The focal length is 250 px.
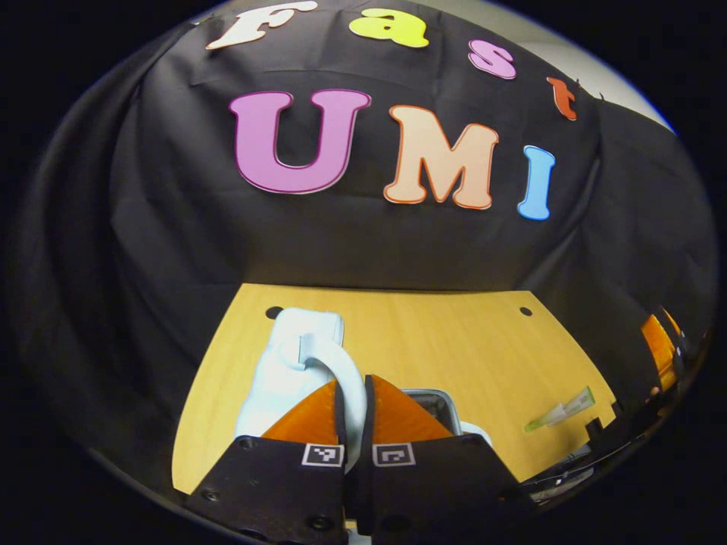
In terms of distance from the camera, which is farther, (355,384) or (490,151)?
(490,151)

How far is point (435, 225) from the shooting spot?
63.6cm

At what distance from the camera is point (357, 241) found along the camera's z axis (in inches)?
25.11

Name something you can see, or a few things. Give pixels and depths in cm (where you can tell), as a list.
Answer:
- pale blue suitcase (288, 371)
- light wooden table (419, 340): 58.1 cm
- small green-and-white tube (562, 410)

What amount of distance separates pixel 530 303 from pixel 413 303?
0.515m

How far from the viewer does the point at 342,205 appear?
1.863 ft

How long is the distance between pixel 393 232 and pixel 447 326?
0.332 m

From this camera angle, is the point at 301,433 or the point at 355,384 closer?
the point at 301,433

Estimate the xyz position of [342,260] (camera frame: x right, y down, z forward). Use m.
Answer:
(-0.058, -0.037, 0.674)

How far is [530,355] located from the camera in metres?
0.540

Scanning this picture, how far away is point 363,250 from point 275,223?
0.250 metres

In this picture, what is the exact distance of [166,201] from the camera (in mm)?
473

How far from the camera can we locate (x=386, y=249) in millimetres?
666

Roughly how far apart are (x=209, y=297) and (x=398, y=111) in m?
0.822

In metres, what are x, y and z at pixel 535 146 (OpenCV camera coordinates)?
(0.536, -0.449, 0.512)

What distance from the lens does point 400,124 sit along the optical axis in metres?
0.456

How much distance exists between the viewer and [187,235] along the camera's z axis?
552 mm

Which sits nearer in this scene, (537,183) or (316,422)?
(316,422)
